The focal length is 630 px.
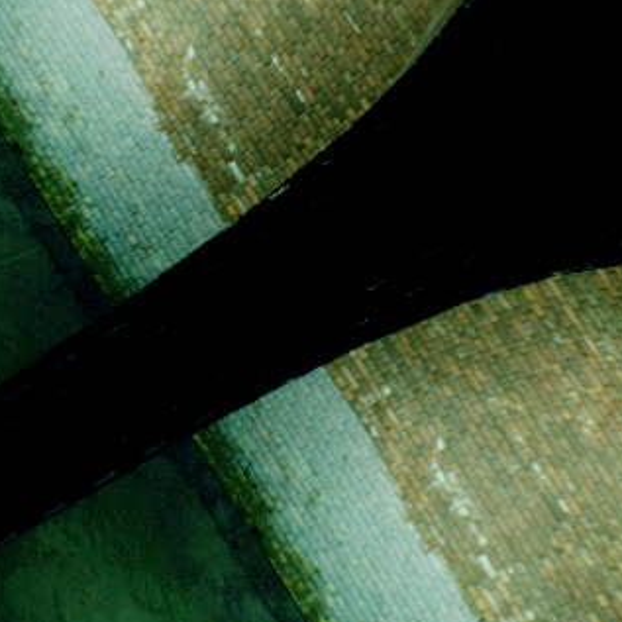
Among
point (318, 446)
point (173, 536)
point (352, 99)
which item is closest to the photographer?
point (352, 99)

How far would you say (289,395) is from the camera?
281 inches

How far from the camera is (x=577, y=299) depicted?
5909mm

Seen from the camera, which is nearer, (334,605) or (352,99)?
(352,99)

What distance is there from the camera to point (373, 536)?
7.43 m

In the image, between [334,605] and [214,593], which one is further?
[334,605]

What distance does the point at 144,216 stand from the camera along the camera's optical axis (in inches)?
265

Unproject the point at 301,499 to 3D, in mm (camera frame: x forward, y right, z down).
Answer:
(7323, -160, 1996)

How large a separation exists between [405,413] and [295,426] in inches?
47.0

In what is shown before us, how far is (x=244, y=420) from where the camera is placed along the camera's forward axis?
715cm

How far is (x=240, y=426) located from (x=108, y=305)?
1.97 m

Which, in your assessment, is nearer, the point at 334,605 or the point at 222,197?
the point at 222,197

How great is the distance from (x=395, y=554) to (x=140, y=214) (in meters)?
4.63

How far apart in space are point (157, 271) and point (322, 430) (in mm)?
2506

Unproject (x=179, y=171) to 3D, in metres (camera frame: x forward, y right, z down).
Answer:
(6.66, -1.46, -1.55)

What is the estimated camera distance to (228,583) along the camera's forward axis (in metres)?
6.95

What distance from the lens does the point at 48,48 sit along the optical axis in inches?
250

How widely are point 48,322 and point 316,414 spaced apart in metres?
3.04

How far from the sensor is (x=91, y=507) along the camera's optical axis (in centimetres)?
566

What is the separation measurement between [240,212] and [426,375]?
2647mm

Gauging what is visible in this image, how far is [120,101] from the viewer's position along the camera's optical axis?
21.3 ft

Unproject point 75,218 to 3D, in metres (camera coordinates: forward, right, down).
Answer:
(6.67, -2.64, -1.03)

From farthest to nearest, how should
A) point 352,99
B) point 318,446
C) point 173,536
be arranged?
point 318,446 > point 173,536 > point 352,99
